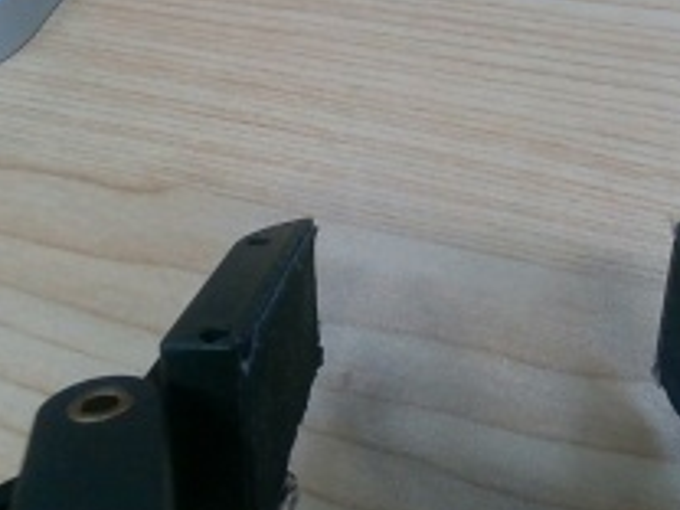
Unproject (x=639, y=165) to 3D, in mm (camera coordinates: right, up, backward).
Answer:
(59, 18, -134)

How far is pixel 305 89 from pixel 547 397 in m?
0.082

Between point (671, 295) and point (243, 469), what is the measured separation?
0.058 meters

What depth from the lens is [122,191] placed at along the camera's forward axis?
14.5 cm

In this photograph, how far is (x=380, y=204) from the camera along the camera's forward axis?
137 millimetres

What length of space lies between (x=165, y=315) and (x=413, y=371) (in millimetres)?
45

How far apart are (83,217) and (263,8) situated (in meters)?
0.065

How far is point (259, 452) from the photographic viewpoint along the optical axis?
0.242 feet

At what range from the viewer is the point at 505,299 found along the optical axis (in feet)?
0.404

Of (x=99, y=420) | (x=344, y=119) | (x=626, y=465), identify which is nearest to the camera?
(x=99, y=420)

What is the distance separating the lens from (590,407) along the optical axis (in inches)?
4.37

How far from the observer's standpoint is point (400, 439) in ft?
0.370

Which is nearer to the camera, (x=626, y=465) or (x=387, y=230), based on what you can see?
(x=626, y=465)

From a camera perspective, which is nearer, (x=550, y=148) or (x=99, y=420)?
(x=99, y=420)

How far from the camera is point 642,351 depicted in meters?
0.114

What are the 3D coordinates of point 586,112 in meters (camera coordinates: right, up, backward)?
(0.051, 0.029, -0.142)

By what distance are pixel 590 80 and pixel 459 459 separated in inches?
3.37

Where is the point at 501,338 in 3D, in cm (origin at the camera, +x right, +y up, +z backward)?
(2.8, -1.4, -11.9)

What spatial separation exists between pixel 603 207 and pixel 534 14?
0.054 meters

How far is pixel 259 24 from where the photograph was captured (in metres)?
0.166

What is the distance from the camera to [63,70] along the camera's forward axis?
0.165m

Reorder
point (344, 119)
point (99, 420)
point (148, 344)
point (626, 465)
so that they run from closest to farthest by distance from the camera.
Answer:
point (99, 420)
point (626, 465)
point (148, 344)
point (344, 119)
